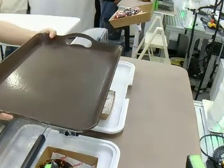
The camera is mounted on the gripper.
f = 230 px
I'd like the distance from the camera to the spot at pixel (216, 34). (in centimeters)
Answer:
It's about 217.8 cm away.
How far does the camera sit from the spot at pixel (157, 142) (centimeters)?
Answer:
Looks like 68.5 cm.
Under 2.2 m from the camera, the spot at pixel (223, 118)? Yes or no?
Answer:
yes
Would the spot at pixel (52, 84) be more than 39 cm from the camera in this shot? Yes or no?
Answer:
yes
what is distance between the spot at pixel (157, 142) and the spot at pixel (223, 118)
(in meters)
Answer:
I get 0.445 m.
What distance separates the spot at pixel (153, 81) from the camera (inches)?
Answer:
Depth: 38.4 in.
